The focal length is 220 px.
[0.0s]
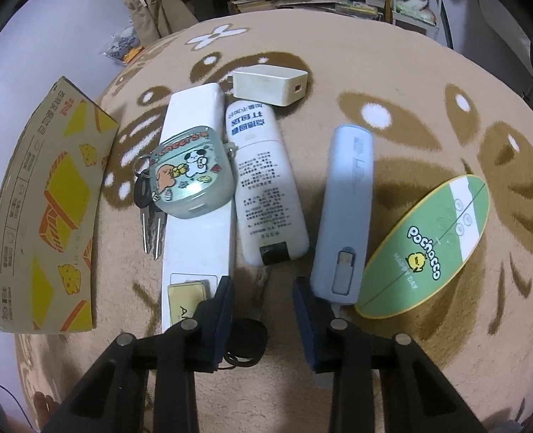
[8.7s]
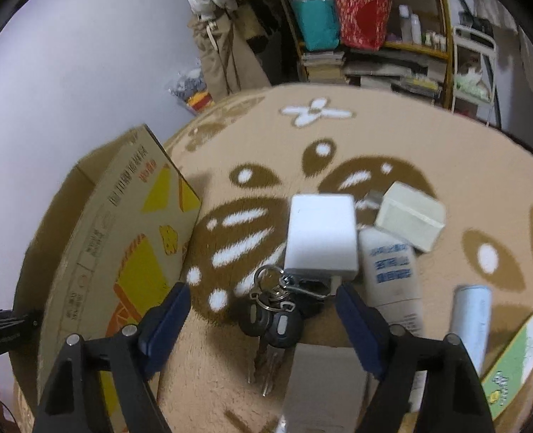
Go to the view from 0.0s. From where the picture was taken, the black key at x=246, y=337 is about 108mm away.
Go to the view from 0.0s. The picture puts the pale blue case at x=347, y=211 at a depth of 113mm.
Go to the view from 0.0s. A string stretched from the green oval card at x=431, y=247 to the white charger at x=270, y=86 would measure 155mm.
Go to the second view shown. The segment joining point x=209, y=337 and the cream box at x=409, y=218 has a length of 170mm.
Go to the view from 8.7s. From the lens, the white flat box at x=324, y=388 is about 97mm away.
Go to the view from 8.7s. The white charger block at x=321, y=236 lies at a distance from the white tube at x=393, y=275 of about 58mm.
